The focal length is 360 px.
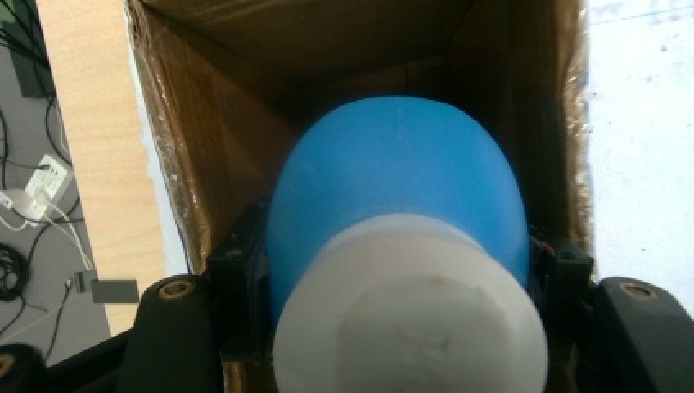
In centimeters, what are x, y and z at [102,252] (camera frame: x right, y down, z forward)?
(-21.8, 5.0, 31.3)

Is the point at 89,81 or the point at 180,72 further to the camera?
the point at 89,81

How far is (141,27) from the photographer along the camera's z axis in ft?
0.276

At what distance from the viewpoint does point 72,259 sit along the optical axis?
111.4cm

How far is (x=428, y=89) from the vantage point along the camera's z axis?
23.4 cm

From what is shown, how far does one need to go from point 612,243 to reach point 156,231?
34.4 cm

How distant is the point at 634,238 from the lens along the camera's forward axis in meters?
0.229

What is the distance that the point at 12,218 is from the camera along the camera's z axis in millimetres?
1120

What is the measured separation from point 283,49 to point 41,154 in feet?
4.261

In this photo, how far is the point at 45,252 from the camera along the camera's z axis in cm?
112.4

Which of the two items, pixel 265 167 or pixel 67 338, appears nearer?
pixel 265 167

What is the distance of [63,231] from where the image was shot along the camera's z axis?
1104mm

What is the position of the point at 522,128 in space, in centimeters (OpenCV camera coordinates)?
(4.3, -1.7, 8.7)

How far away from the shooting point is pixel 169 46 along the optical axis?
0.093 metres

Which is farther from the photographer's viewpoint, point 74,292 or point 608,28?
point 74,292

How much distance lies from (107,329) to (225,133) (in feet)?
4.375

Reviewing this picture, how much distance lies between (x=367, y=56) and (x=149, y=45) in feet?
0.421
